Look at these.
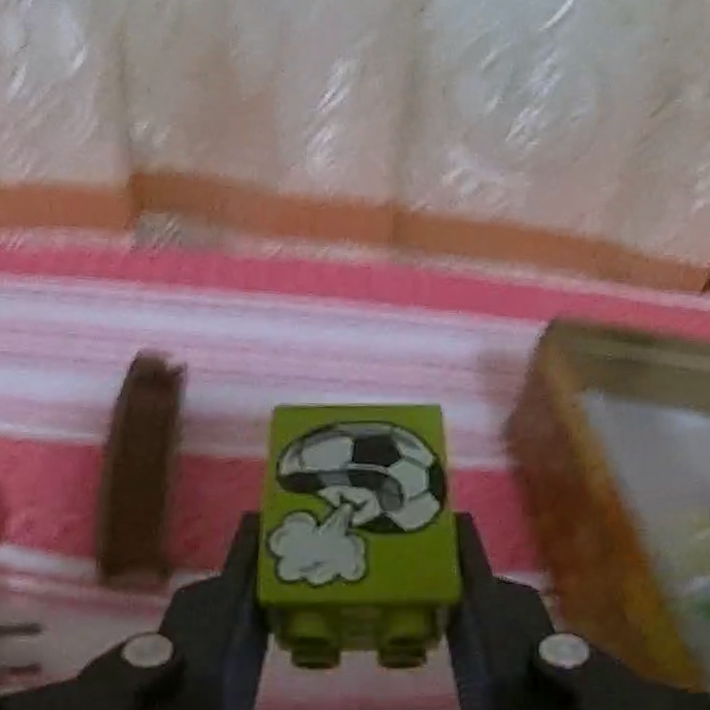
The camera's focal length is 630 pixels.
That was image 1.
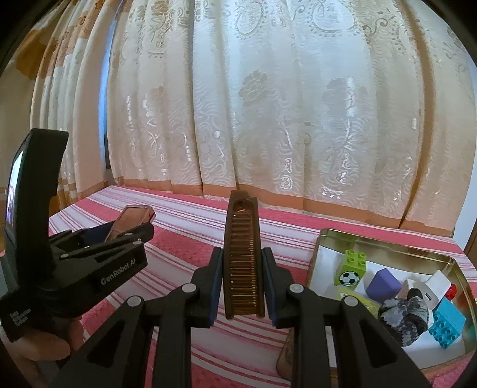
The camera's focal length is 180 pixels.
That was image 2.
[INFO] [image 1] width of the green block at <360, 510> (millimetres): 32
